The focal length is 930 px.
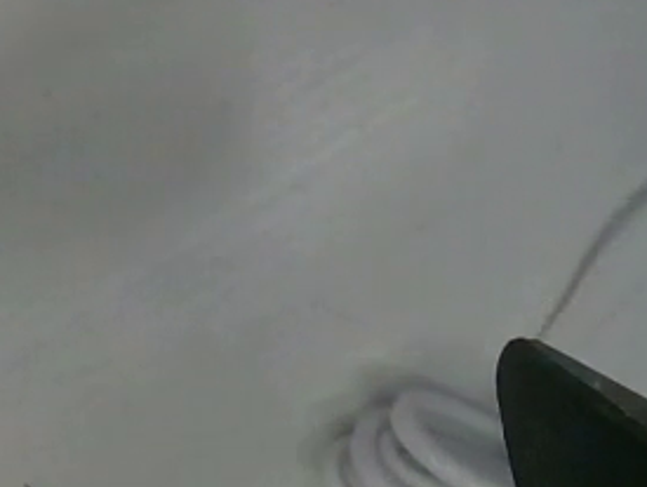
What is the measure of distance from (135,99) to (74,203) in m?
0.031

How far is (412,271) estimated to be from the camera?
26.9 centimetres

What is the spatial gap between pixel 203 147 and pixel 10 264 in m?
0.059

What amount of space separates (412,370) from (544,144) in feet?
0.248

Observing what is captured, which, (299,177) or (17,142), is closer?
(17,142)

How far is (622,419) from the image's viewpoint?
11.1 cm

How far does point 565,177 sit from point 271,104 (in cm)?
9.0

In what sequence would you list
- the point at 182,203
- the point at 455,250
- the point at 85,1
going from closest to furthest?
1. the point at 85,1
2. the point at 182,203
3. the point at 455,250

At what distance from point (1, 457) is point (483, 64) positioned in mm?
172

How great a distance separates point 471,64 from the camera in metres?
0.254

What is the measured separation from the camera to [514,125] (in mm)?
263

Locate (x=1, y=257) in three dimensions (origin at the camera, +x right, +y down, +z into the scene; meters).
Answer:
(-0.084, 0.004, 0.236)

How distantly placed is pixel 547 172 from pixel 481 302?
0.042m

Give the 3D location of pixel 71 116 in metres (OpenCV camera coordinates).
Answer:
(-0.064, -0.032, 0.229)

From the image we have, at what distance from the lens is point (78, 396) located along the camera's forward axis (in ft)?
0.834

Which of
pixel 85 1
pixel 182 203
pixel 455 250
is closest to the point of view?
pixel 85 1

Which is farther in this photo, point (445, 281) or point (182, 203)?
point (445, 281)

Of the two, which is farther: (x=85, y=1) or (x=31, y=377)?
(x=31, y=377)

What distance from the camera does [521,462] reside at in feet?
0.474

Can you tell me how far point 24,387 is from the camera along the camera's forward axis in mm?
249

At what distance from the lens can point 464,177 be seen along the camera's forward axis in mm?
264

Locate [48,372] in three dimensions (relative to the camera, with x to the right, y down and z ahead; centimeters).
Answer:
(-7.6, 3.6, 25.0)

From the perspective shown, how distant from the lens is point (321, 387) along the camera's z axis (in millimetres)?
273
